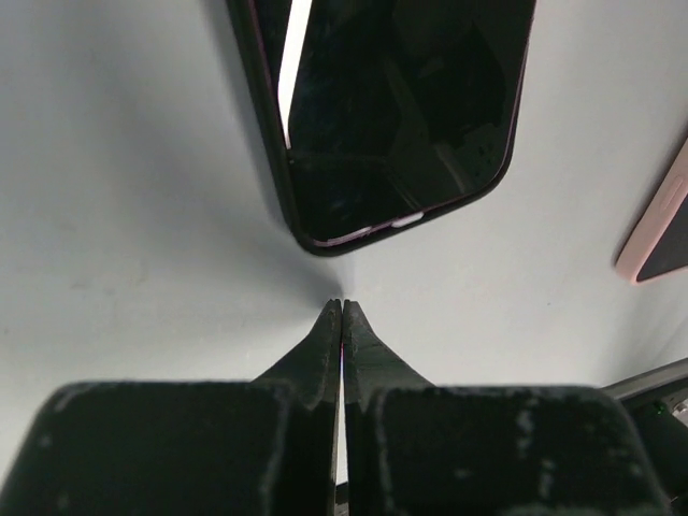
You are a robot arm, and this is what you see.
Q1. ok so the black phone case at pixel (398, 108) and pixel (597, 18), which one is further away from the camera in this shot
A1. Pixel (597, 18).

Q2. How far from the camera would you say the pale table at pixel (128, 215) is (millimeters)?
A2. 106 mm.

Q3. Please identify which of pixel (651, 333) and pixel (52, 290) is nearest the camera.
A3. Pixel (52, 290).

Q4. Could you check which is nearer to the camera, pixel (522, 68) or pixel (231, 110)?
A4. Pixel (231, 110).

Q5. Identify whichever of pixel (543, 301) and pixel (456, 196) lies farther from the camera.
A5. Pixel (543, 301).

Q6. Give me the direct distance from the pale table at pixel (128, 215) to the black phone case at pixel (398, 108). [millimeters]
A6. 76 mm.

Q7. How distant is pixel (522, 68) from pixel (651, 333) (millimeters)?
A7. 297 mm.

